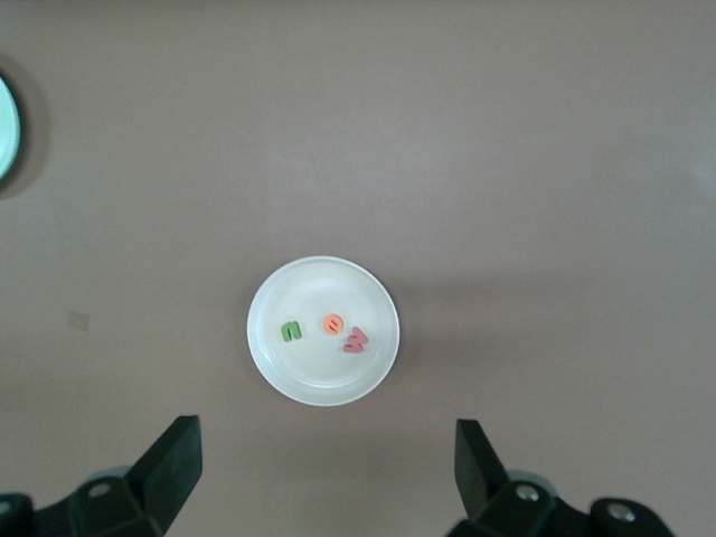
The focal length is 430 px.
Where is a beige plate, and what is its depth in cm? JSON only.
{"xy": [323, 384], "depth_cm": 58.4}
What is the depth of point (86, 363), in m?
0.61
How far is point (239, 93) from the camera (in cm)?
55.4
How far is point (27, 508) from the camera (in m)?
0.10
